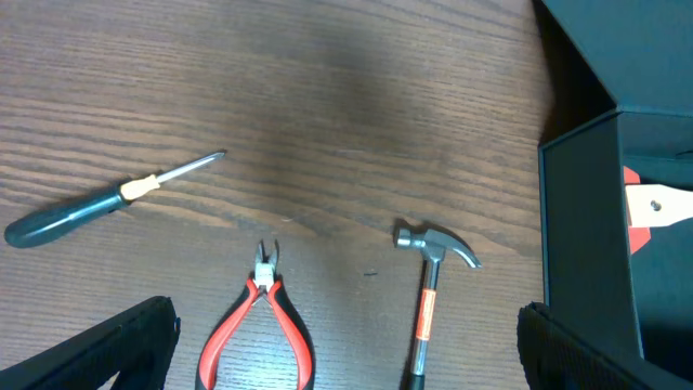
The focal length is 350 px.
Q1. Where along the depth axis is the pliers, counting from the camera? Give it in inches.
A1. 9.9 inches

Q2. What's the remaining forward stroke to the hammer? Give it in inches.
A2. 6.0 inches

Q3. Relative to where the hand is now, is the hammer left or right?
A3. right

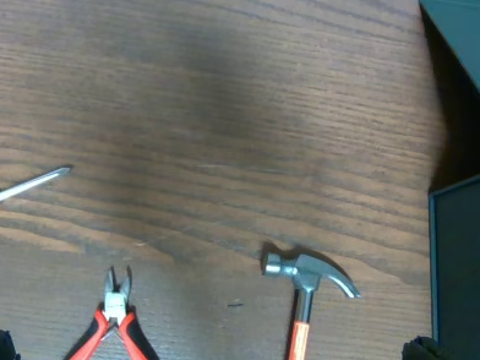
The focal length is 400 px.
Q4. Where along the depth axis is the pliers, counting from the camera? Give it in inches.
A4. 9.8 inches

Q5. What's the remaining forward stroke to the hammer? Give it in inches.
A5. 6.0 inches

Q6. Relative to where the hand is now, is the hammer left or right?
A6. right

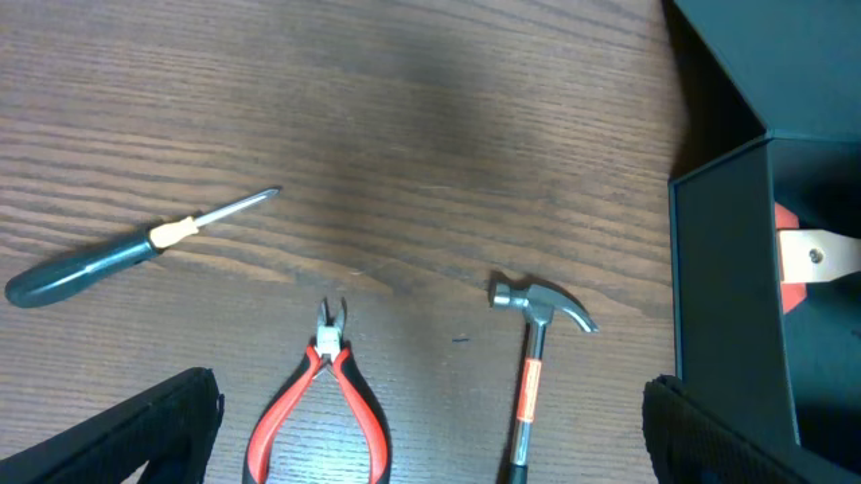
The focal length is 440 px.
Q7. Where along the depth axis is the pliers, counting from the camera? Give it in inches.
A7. 9.8 inches

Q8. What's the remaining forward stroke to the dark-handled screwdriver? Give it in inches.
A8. 5.0 inches

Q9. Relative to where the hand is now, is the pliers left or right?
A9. left

